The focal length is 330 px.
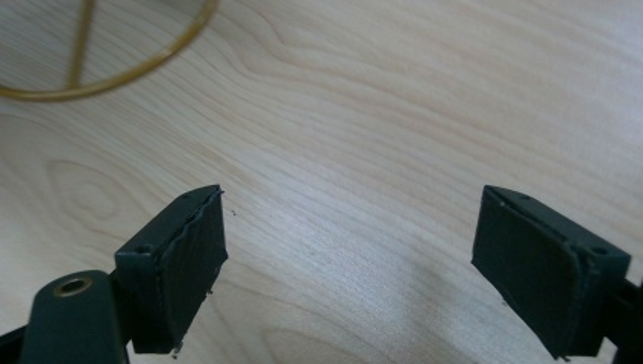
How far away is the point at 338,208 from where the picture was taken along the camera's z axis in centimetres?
13.9

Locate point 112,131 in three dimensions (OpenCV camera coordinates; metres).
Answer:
(-0.100, -0.024, 0.158)

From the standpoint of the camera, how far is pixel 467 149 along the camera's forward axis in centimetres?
14.9

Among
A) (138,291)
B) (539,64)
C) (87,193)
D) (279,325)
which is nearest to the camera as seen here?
(138,291)

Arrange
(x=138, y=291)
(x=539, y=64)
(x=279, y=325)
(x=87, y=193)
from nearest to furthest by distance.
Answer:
1. (x=138, y=291)
2. (x=279, y=325)
3. (x=87, y=193)
4. (x=539, y=64)

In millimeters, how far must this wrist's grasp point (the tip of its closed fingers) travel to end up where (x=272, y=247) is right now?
40

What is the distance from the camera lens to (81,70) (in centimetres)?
17.5

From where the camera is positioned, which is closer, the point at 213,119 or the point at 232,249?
the point at 232,249

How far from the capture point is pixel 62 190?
14.6 centimetres

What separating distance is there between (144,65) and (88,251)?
98mm

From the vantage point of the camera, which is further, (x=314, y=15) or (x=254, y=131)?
(x=314, y=15)

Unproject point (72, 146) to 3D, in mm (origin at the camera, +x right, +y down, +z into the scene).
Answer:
(-118, -17, 155)

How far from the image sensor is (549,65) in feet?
0.55

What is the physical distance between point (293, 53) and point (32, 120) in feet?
0.44

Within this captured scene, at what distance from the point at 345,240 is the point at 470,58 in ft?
0.39

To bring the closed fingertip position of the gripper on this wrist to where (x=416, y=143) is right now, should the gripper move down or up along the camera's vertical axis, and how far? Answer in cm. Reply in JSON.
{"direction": "up", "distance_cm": 2.4}

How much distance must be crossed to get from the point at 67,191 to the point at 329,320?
12.7 cm

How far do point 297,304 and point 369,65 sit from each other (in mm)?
121

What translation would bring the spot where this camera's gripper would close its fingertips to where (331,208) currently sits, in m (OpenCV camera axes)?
(-0.004, 0.005, 0.026)

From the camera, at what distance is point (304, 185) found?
143 mm

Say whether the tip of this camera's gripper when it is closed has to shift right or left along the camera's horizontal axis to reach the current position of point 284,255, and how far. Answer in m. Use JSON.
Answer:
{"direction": "left", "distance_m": 0.023}

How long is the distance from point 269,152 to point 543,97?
0.444 ft

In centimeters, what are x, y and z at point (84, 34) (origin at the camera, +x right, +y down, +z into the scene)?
(-13.5, -8.4, 18.6)

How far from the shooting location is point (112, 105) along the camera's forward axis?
0.16 m

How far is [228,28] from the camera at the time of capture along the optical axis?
0.18 metres

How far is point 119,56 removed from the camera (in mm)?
178

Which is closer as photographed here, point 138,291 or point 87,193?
point 138,291
